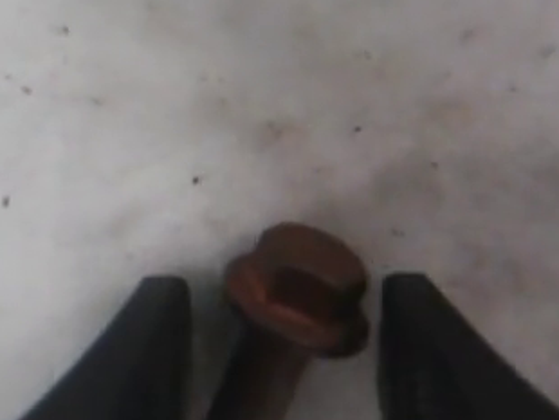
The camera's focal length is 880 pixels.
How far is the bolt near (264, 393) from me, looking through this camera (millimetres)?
About 124 mm
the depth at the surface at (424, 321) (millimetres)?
About 102 mm
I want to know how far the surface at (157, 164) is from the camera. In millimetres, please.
About 120 mm
